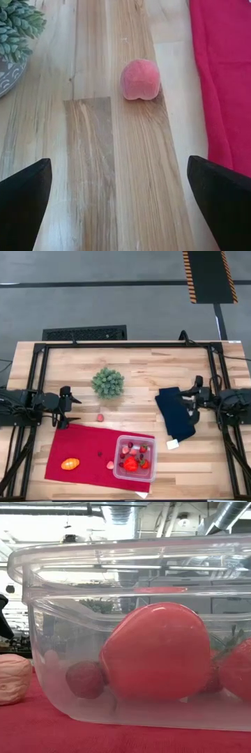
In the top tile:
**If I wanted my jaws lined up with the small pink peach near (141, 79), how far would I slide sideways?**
Right 22 millimetres

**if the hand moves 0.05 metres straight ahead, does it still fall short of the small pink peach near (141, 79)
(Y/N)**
Y

